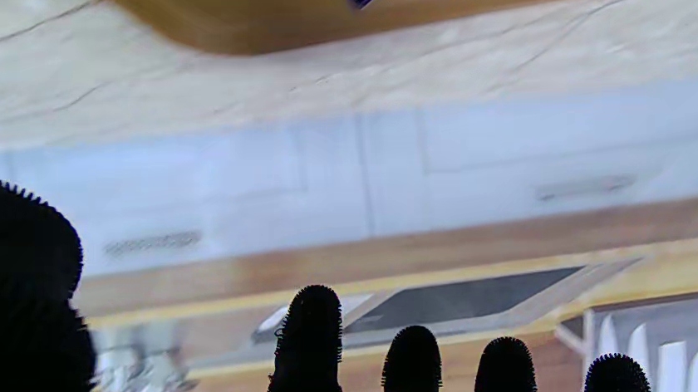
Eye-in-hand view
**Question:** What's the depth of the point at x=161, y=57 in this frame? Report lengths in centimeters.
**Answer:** 25.8 cm

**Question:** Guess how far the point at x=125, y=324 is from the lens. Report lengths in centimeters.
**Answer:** 37.6 cm

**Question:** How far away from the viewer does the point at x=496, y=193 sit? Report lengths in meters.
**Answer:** 0.369 m

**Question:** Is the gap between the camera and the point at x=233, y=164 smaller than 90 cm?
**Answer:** yes

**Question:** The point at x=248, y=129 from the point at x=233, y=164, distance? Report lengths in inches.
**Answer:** 1.2 in

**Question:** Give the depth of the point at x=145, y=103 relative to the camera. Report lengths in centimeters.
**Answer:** 32.4 cm

